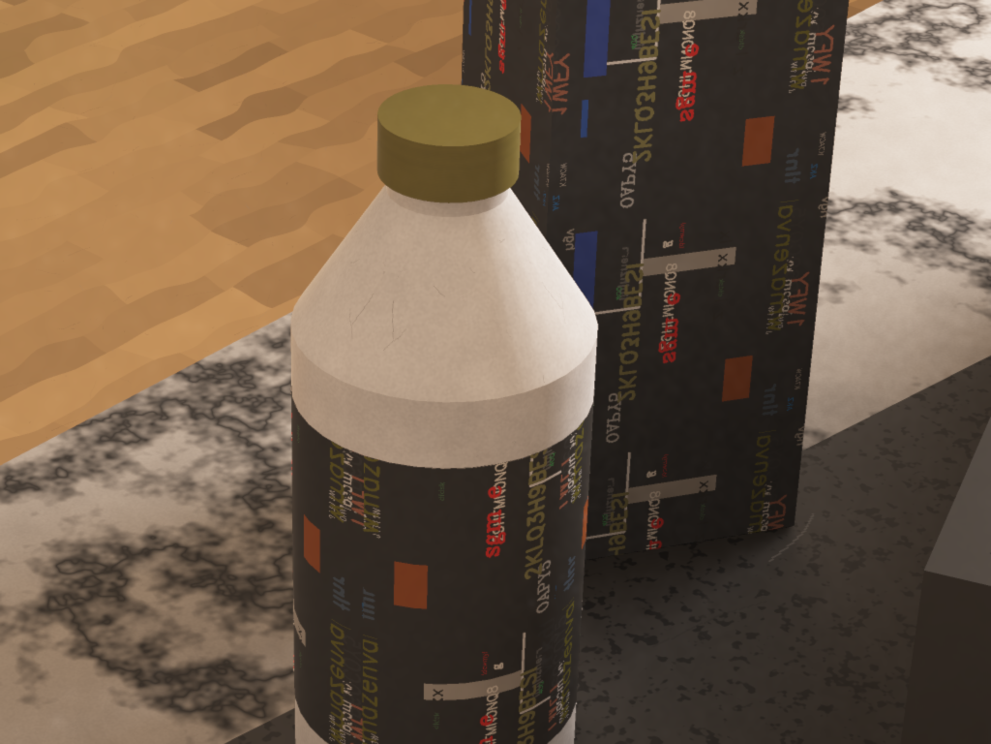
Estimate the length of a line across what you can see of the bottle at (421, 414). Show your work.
True size ≈ 6.6 cm
Edge pixels: (291, 414), (592, 414)
Size in the image = 592 - 291 = 301 px
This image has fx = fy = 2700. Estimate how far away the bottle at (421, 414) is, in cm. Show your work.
Distance = focal length · true size / size in the image = 2700 · 6.6 / 301 = 59.2 cm
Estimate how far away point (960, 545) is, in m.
0.51
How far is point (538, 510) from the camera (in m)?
0.58
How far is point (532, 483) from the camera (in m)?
0.58
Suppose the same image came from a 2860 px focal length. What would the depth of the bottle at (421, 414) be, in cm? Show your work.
Distance = focal length · true size / size in the image = 2860 · 6.6 / 301 = 62.7 cm
